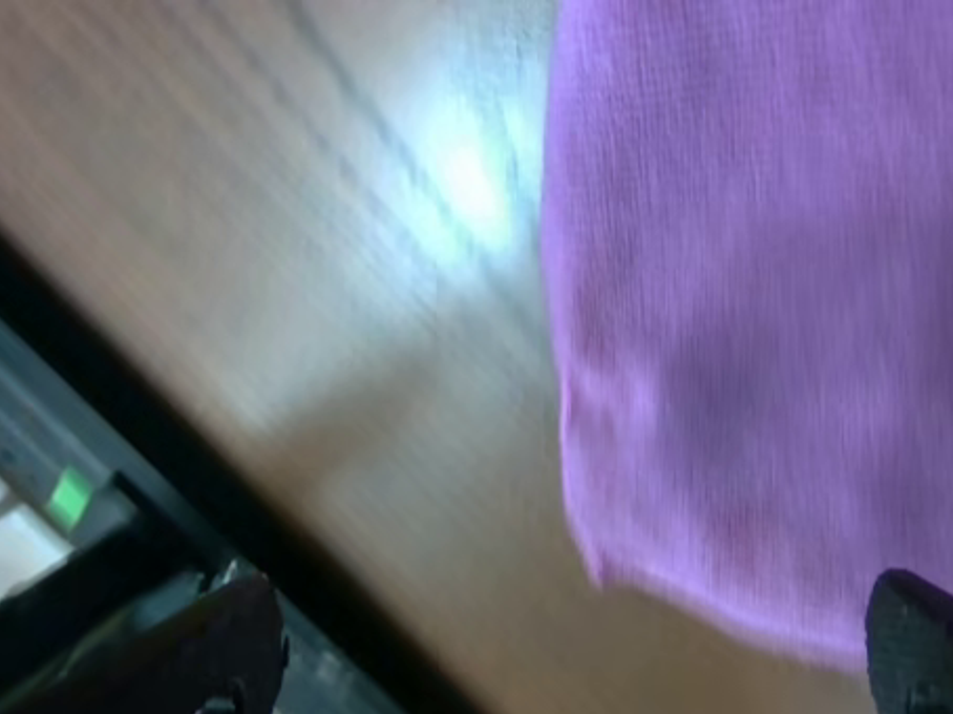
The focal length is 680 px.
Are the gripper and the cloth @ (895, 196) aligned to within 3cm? No
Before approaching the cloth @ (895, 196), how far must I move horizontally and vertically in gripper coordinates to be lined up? Right 5.9cm, then up 5.0cm
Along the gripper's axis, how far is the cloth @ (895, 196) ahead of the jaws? 5.3cm
